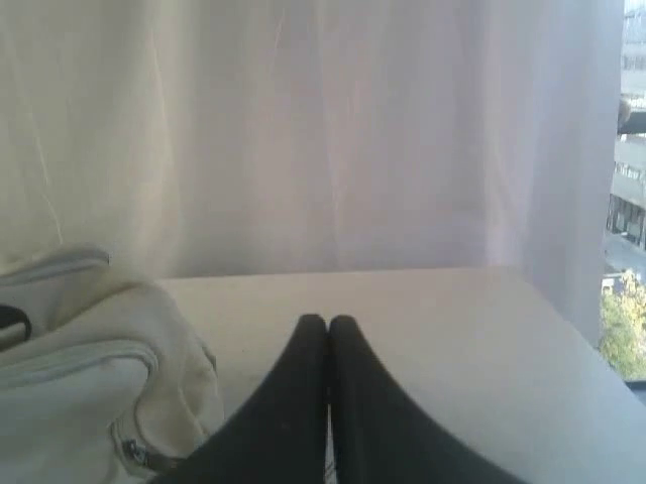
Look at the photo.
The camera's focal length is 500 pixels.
far object the spot at (595, 145) vs the spot at (138, 368) = spot at (595, 145)
the spot at (90, 342) z-depth (inches) = 9.9
depth of the spot at (139, 23) (inches) = 28.7
the spot at (138, 368) distance from the spot at (243, 86) (inches) = 22.1
depth reading for the spot at (273, 330) (inches) = 23.9
closest to lens, the spot at (243, 86) or the spot at (160, 394) = spot at (160, 394)
